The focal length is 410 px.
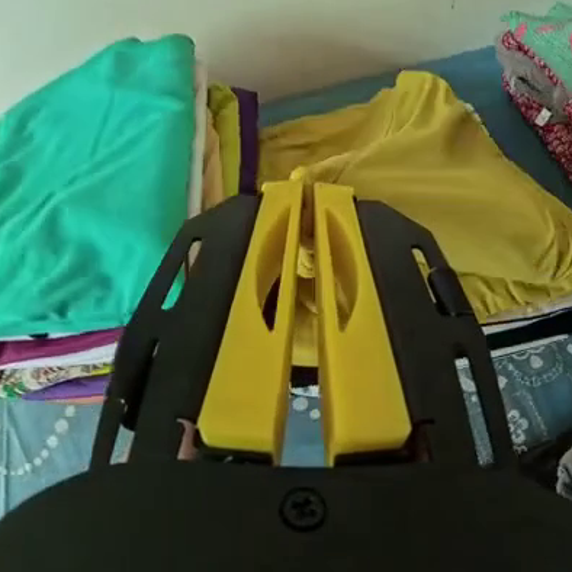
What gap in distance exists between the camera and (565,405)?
295 mm

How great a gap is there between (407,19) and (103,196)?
1.848 feet

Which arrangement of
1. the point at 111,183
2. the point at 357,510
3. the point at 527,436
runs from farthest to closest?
1. the point at 111,183
2. the point at 527,436
3. the point at 357,510

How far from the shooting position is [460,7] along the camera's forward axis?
55.7cm

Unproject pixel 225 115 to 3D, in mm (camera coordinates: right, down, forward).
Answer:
(-82, -221, 501)

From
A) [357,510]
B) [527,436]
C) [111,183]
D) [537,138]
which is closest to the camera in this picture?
[357,510]

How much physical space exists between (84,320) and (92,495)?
292 millimetres

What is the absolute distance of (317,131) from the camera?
508 millimetres

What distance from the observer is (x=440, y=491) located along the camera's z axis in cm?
5.3

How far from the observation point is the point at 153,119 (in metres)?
0.412

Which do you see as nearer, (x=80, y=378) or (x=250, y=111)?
(x=80, y=378)

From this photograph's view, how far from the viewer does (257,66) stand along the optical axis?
61.3 cm

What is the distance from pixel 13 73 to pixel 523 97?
2.679 ft

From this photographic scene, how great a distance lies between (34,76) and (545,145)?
2.634 ft

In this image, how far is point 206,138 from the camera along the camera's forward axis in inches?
17.66

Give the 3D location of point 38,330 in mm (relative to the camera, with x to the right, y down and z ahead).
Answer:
(-211, 46, 319)

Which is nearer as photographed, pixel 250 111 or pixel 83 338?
pixel 83 338

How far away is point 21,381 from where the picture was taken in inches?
14.11

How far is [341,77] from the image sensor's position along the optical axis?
0.648 m

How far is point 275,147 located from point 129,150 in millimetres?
197

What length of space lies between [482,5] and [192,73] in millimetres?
531

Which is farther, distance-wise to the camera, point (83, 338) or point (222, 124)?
point (222, 124)

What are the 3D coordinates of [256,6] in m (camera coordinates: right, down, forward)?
(-0.050, -0.422, 0.526)
